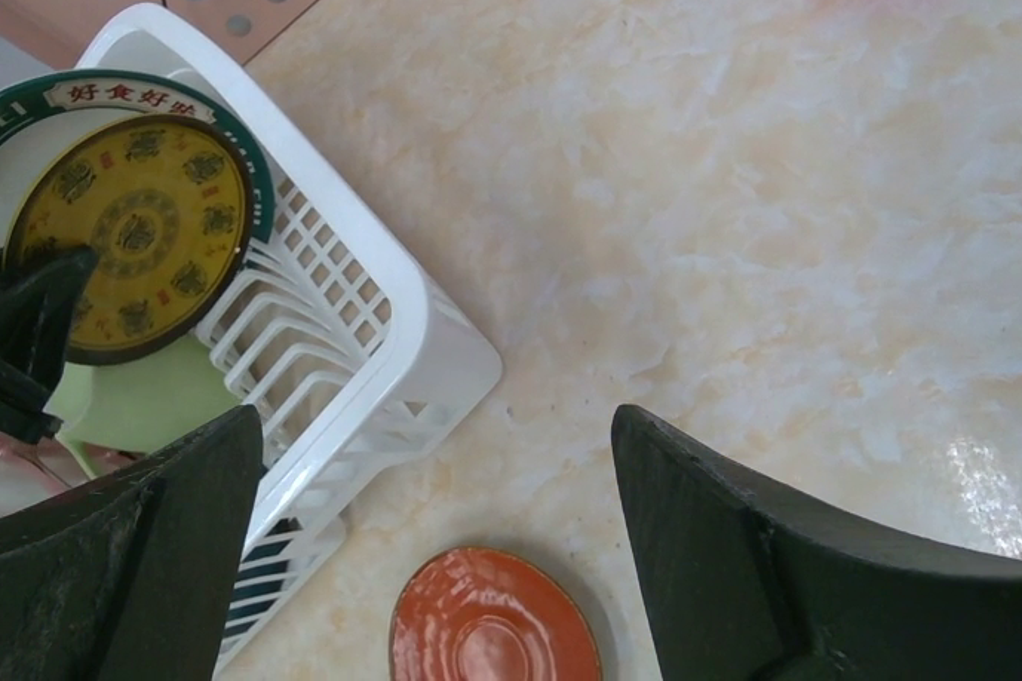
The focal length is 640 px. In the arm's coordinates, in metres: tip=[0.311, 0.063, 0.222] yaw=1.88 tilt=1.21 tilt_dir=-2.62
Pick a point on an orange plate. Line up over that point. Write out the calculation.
Orange plate: at (491, 625)
Going straight down, the gripper lands at: (646, 471)
Offset right in the picture ≈ -0.082 m
Offset up in the picture ≈ -0.076 m
Picture right, in the arm's axes = (cos(yaw), sin(yaw)) = (cos(1.88), sin(1.88)) = (-0.304, 0.953)
Picture up, in the arm's axes = (-sin(yaw), cos(yaw)) = (-0.953, -0.304)
Move = offset right × picture right + offset up × picture up = -0.082 × (-0.304, 0.953) + (-0.076) × (-0.953, -0.304) = (0.097, -0.055) m
Goal = tip + move = (0.311, 0.063) + (0.097, -0.055) = (0.408, 0.008) m
Distance to move = √(0.097² + (-0.055)²) = 0.112 m
Lined up to begin with (within 0.02 m)? 0.112 ≥ 0.02, so no
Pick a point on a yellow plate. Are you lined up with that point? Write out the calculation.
Yellow plate: at (141, 198)
Going straight down, the gripper lands at: (646, 471)
Offset right in the picture ≈ -0.227 m
Offset up in the picture ≈ 0.145 m
Picture right, in the arm's axes = (cos(yaw), sin(yaw)) = (cos(1.88), sin(1.88)) = (-0.304, 0.953)
Picture up, in the arm's axes = (-sin(yaw), cos(yaw)) = (-0.953, -0.304)
Move = offset right × picture right + offset up × picture up = -0.227 × (-0.304, 0.953) + 0.145 × (-0.953, -0.304) = (-0.069, -0.260) m
Goal = tip + move = (0.311, 0.063) + (-0.069, -0.260) = (0.242, -0.197) m
Distance to move = √((-0.069)² + (-0.260)²) = 0.269 m
Lined up (within 0.02 m)? 0.269 ≥ 0.02, so no
